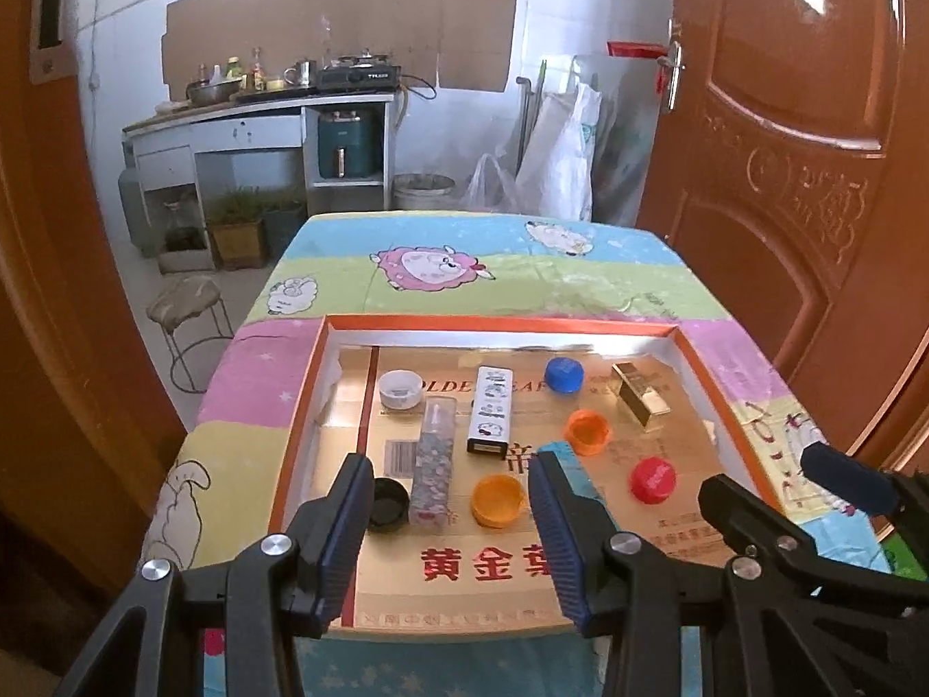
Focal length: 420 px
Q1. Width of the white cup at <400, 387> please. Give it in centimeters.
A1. Roughly 3 cm.

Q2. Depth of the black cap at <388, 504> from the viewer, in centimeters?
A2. About 21 cm.

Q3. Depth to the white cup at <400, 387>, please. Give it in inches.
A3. It's 11 in away.

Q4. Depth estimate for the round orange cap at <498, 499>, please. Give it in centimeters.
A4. I'd estimate 22 cm.

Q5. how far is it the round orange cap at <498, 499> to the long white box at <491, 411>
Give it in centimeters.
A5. It comes to 6 cm.

